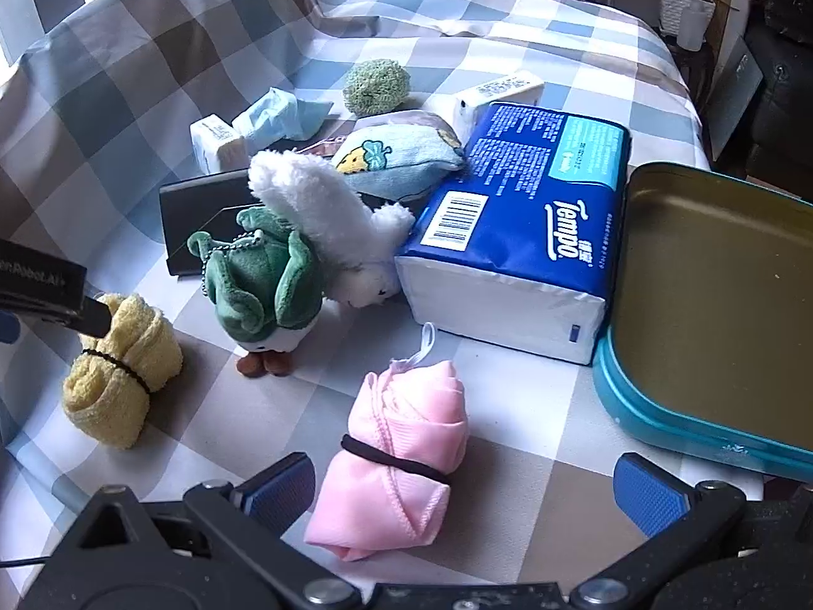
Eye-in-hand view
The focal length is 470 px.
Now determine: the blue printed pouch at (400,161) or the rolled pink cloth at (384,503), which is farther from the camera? the blue printed pouch
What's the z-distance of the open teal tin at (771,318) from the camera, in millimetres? 252 mm
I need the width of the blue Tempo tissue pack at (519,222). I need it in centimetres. 9.5 cm
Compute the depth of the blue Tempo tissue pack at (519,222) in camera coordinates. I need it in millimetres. 215 mm
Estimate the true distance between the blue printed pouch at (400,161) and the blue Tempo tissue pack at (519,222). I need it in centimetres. 7.1 cm
